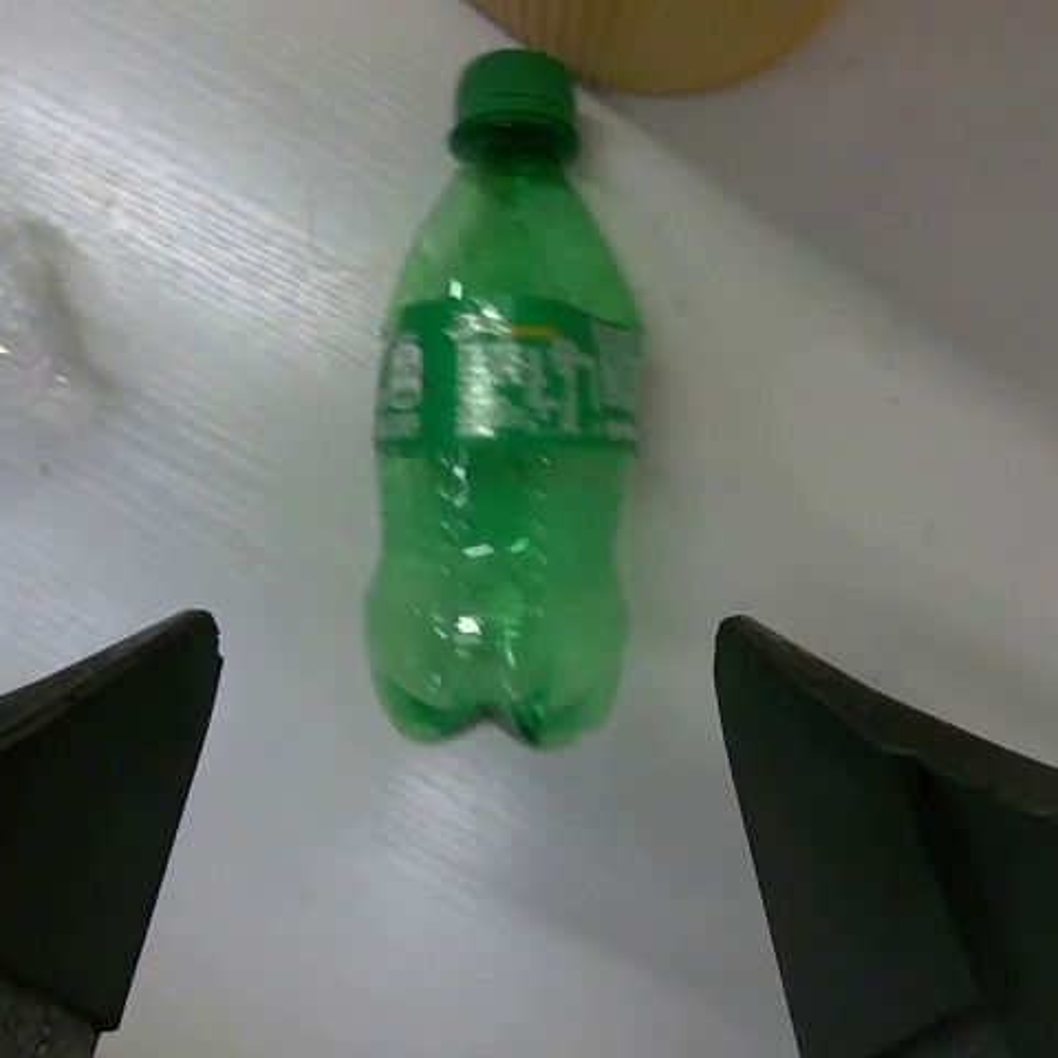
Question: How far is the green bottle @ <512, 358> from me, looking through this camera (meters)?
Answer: 0.176 m or so.

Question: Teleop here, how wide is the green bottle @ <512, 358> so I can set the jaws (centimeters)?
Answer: Around 5.7 cm, I'd say.

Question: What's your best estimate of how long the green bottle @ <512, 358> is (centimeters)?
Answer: It measures roughly 15.2 cm.

